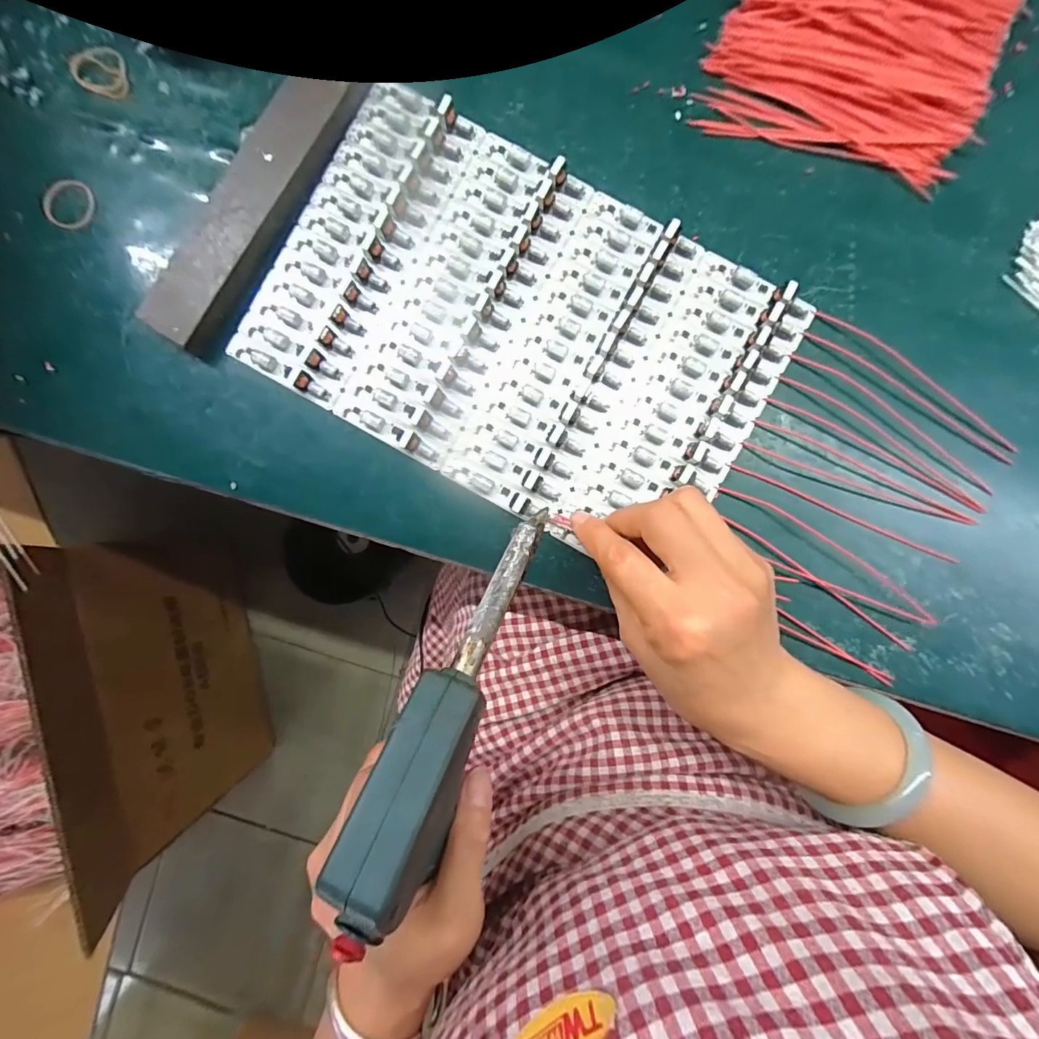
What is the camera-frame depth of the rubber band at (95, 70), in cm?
27.9
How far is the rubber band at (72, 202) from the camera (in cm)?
27.6
